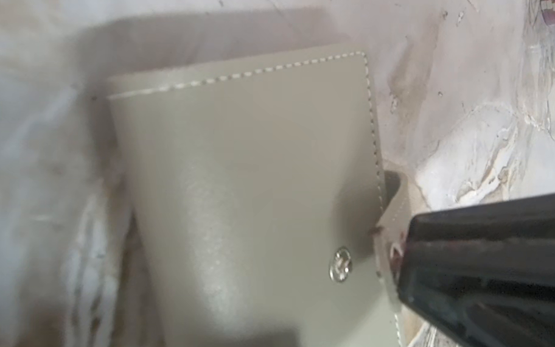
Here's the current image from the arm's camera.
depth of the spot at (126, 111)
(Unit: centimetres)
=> 7.1
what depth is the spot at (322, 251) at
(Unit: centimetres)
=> 10.4
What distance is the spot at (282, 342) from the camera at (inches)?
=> 3.8
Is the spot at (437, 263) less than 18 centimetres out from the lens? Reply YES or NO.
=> YES
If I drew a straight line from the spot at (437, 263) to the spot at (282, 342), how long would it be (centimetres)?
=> 3.9
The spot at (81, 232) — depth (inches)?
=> 3.2
